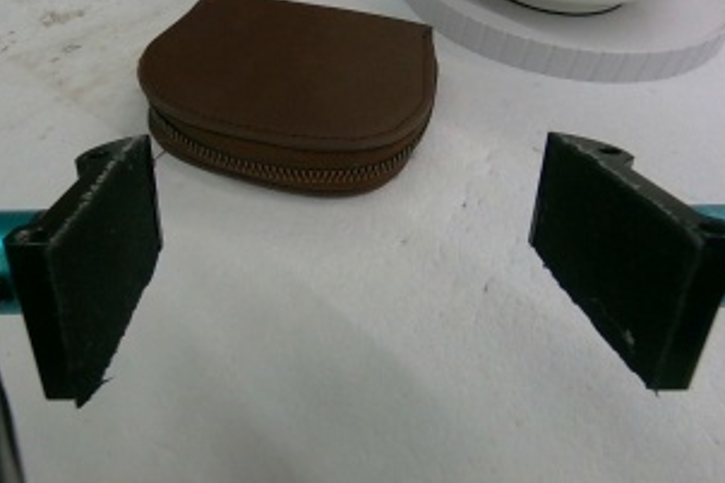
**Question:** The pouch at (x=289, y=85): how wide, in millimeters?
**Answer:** About 100mm, judging by the image.

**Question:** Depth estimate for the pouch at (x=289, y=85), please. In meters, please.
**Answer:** Around 0.179m.

